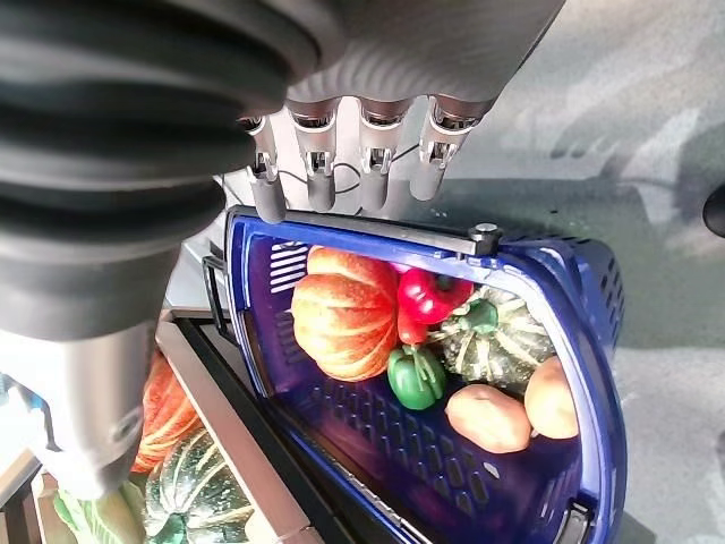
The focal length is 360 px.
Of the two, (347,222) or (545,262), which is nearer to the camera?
(545,262)

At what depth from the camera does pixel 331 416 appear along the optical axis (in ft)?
1.653

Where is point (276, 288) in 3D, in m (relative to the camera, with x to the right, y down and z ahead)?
(-0.107, -0.003, 0.556)

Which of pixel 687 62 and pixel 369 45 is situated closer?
pixel 369 45

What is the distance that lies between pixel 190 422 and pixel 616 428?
54.4cm

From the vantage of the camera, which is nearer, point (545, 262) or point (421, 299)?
point (545, 262)

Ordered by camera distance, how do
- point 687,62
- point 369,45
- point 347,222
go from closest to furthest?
point 369,45, point 347,222, point 687,62

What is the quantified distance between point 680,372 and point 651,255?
15.9 cm

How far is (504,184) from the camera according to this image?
55.3cm

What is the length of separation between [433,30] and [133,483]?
721 mm

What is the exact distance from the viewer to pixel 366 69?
8.4cm

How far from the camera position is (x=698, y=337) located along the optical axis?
0.441 metres

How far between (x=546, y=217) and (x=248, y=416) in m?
0.520

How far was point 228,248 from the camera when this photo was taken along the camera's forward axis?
49.0cm

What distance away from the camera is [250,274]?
51.7cm

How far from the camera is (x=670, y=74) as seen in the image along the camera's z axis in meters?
0.396

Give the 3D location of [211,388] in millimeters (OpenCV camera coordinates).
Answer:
(-205, 149, 550)

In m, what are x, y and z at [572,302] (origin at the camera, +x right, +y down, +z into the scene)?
(0.130, 0.006, 0.207)

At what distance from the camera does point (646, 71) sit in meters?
0.409

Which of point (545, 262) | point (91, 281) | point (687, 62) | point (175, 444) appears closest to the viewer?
point (91, 281)

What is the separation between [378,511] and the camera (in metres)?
0.383

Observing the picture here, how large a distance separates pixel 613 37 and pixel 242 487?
689mm

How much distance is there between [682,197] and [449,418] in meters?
0.377
